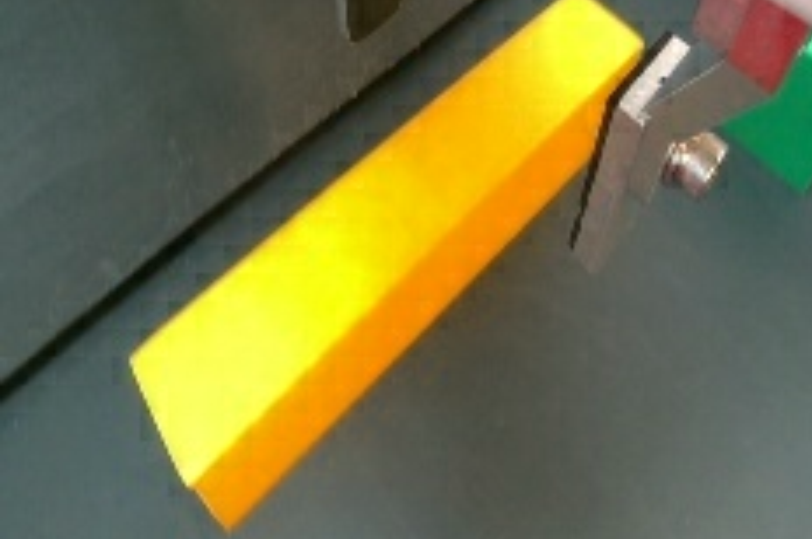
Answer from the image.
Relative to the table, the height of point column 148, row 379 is thirty-six millimetres.
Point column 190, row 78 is thirty-six millimetres above the table.
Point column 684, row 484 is zero millimetres above the table.
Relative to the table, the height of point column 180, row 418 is thirty-six millimetres.
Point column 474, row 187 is thirty-six millimetres above the table.
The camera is one hundred eighty millimetres above the table.
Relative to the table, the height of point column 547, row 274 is zero millimetres.
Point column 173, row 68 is forty millimetres above the table.
